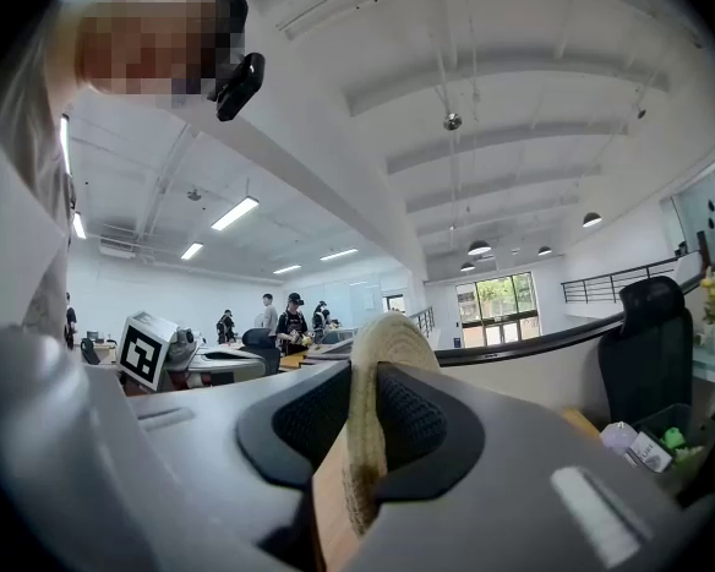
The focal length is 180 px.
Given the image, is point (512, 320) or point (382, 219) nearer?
point (382, 219)

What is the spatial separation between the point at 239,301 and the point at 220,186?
4.295 metres

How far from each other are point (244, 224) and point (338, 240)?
9.748 ft

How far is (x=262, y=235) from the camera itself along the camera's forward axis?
5.136 meters

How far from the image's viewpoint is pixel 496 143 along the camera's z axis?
7.202 ft

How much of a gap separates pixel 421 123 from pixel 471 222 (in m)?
3.808

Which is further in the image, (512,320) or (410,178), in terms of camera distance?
(512,320)

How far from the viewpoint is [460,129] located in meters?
2.178

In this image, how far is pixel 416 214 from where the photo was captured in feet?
15.567

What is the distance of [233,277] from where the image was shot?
5.856 meters

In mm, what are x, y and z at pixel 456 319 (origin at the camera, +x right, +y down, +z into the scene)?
(3746, 1299, 6484)

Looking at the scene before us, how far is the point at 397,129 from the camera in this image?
227.3cm

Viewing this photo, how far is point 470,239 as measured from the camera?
588.1 centimetres

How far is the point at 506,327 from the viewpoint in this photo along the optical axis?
228.16 inches

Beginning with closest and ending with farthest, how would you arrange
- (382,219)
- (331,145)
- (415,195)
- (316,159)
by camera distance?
(316,159) < (331,145) < (382,219) < (415,195)

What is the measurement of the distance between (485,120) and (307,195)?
3.156 meters

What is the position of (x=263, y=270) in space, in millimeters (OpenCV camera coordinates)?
(-3574, -579, 6650)

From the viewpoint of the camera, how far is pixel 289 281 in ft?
22.477

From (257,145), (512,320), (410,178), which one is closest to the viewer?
(257,145)

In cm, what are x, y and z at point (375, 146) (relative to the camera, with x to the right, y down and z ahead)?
(27.7, -233.5, 261.4)

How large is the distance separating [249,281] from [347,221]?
606.5cm

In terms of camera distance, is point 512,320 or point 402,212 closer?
point 402,212

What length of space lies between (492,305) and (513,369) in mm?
7043
